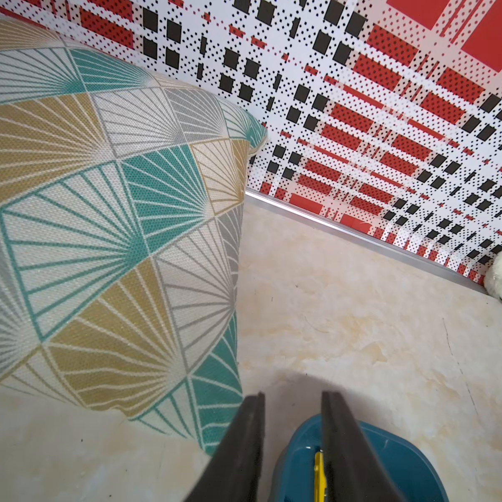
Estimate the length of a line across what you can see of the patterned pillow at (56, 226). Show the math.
Physical size ≈ 27.2 cm
Edge pixels: (12, 388), (104, 55)
Size in the image = √((104 - 12)² + (388 - 55)²) = 345 px
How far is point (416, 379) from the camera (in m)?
0.412
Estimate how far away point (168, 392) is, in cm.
17.8
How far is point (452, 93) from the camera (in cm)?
41.2
